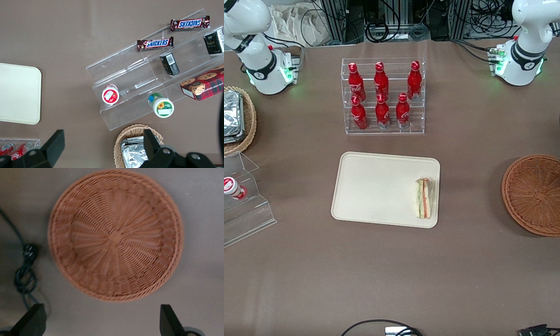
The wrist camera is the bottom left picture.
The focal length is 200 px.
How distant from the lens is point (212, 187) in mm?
417

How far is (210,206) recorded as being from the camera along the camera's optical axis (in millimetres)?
429

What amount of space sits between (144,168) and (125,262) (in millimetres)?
220

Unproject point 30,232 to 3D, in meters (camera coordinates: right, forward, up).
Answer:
(-0.206, 0.501, 0.048)

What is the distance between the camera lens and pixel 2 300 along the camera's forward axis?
572 millimetres

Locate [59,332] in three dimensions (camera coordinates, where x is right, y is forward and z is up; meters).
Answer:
(-0.152, 0.581, -0.232)

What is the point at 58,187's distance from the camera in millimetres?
460

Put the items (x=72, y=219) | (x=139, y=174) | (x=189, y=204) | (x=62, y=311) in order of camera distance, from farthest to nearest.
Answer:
(x=62, y=311) > (x=72, y=219) > (x=189, y=204) > (x=139, y=174)

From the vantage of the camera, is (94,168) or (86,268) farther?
(86,268)

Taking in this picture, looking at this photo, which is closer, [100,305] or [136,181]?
[136,181]

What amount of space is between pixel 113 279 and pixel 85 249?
4.07 inches

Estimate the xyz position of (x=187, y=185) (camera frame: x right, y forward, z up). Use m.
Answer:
(0.168, 0.422, 0.147)

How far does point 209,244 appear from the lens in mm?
455

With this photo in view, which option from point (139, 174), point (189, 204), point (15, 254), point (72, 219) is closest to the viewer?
point (139, 174)

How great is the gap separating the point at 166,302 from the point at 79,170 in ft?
1.279

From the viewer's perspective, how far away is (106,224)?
1.492 feet

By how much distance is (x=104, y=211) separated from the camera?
0.447m

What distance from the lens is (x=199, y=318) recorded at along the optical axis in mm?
513

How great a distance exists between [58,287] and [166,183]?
37.9cm

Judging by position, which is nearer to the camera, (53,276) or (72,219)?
(72,219)

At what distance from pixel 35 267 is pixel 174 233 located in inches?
14.37

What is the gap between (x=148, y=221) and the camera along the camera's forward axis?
440mm

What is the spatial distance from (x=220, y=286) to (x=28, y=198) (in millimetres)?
521
